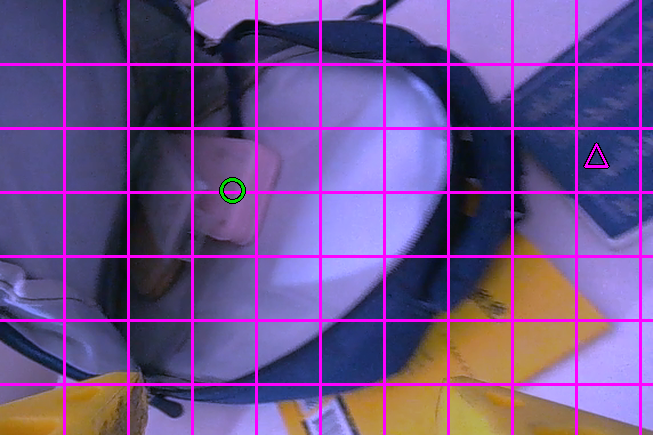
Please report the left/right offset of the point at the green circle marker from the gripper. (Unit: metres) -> left by 0.046m
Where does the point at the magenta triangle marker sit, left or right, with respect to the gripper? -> right
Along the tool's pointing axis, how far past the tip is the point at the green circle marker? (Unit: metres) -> 0.265m
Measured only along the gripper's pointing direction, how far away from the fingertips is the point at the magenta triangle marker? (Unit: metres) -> 0.181m
